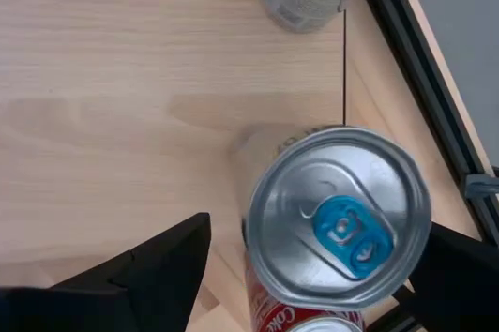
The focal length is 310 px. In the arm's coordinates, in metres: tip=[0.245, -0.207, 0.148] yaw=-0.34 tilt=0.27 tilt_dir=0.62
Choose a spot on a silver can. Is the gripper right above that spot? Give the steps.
Silver can: at (334, 197)
Where the gripper would land: (306, 222)
Error right in the image ≈ 0.001 m
Error up in the image ≈ 0.015 m
Image right, in the arm's axes = (cos(yaw), sin(yaw)) = (cos(-0.34), sin(-0.34)) = (0.943, -0.333)
Image up, in the arm's axes = (-sin(yaw), cos(yaw)) = (0.333, 0.943)
Move = error right * image right + error up * image up = 0.001 * (0.943, -0.333) + 0.015 * (0.333, 0.943) = (0.006, 0.014) m
Goal = tip + move = (0.245, -0.207) + (0.006, 0.014) = (0.251, -0.193) m
Length of the move = sqrt(0.006^2 + 0.014^2) = 0.015 m
Lined up (within 0.02 m)? 0.015 < 0.02, so yes
